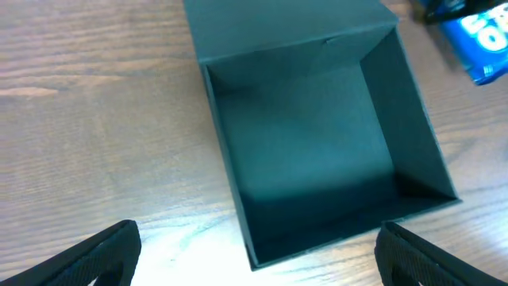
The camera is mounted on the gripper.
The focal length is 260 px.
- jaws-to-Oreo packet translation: right 26.9 cm, up 5.6 cm, forward 26.6 cm
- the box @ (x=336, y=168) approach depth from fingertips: 19.1 cm
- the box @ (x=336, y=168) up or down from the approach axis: down
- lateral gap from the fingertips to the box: right 9.6 cm
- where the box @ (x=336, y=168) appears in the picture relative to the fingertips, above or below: above
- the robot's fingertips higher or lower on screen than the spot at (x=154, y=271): higher
